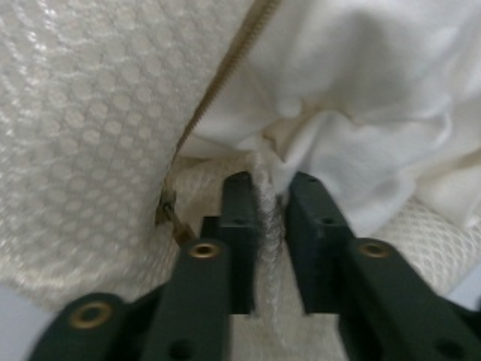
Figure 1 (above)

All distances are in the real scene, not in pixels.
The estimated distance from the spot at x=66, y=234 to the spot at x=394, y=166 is 10.1 cm.
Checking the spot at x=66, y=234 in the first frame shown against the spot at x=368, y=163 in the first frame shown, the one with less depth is the spot at x=66, y=234 in the first frame shown.
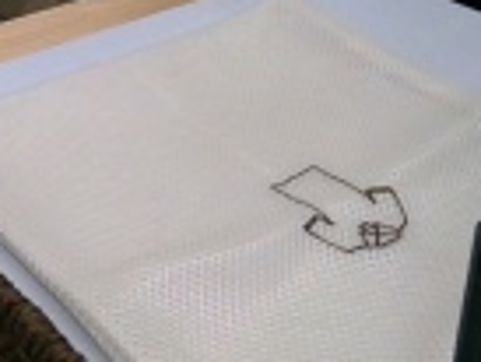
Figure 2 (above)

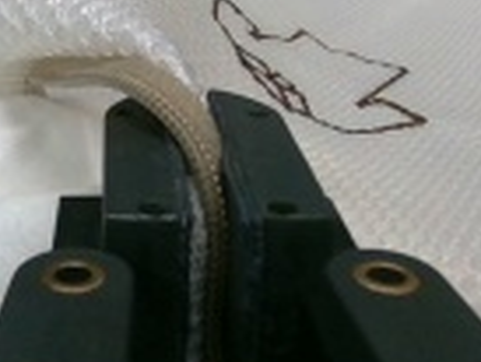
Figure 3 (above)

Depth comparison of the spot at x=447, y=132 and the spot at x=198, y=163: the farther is the spot at x=447, y=132.
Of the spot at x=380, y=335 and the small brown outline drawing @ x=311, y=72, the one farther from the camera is the small brown outline drawing @ x=311, y=72.
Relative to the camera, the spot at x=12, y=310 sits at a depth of 6.4 cm.
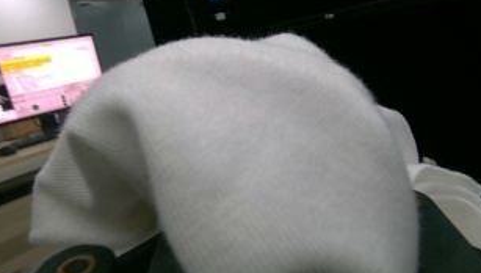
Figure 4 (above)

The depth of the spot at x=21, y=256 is 129.3 cm.
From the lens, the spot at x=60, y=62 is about 174.9 cm away.
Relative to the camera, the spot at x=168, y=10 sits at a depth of 151.1 cm.
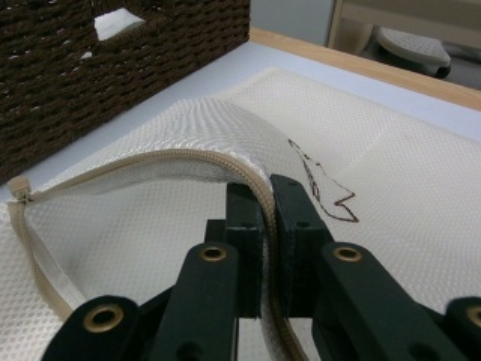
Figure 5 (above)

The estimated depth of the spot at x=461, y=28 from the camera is 111.2 cm.
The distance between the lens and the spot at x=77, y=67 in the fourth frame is 180.4 cm.
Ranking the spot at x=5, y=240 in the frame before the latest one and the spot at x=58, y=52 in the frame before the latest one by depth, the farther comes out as the spot at x=58, y=52 in the frame before the latest one.
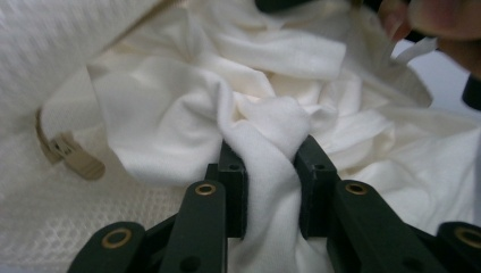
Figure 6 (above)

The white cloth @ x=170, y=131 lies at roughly 9.4 cm from the camera.
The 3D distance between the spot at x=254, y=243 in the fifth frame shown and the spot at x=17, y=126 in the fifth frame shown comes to 23.9 cm.
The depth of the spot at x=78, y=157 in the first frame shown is 7.1 cm.
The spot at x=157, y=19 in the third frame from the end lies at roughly 151.7 cm from the camera.
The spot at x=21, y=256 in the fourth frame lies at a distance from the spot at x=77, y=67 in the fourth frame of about 96.7 cm.
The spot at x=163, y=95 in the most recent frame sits 9.7 cm from the camera.
